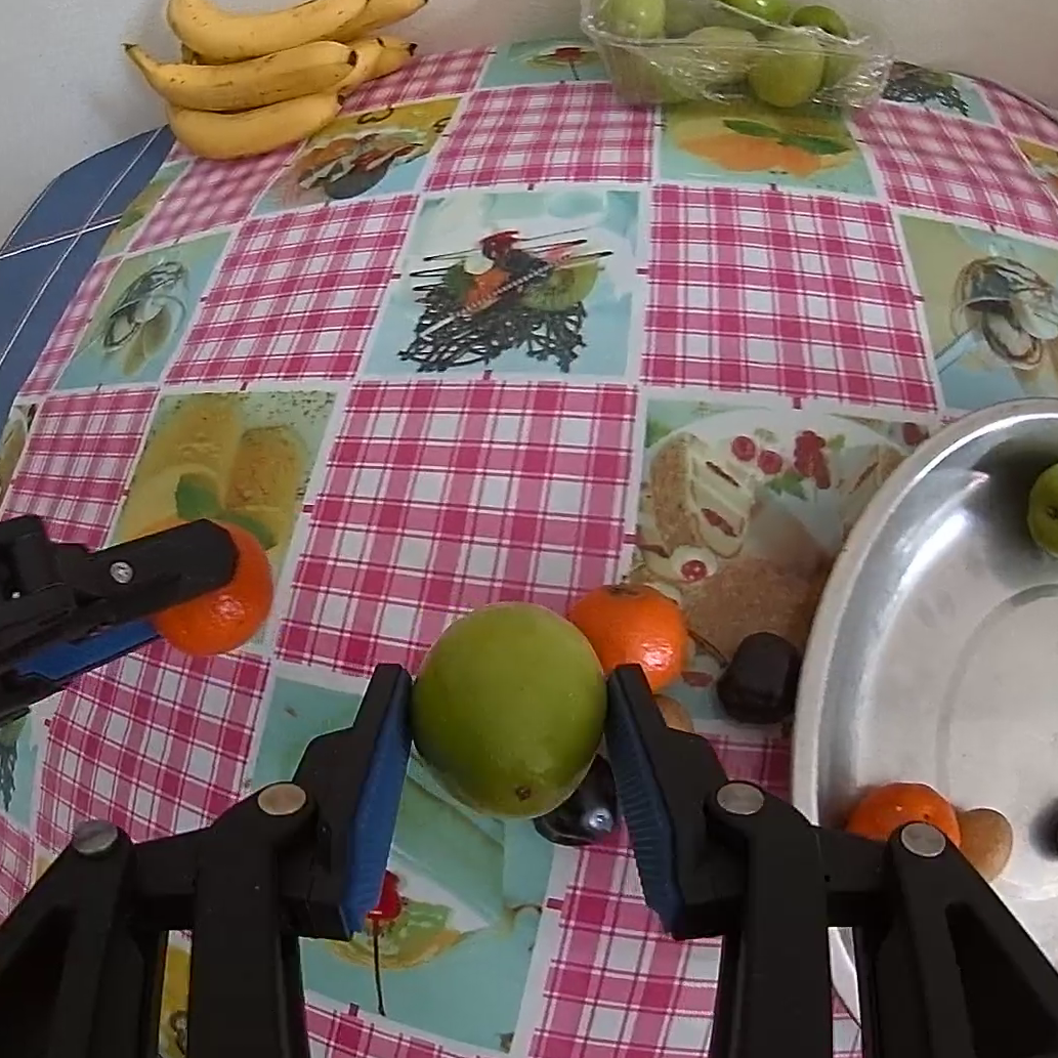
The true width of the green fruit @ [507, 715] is 3 centimeters.
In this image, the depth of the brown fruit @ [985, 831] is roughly 13 centimeters.
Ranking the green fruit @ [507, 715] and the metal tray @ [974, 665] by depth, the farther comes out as the metal tray.
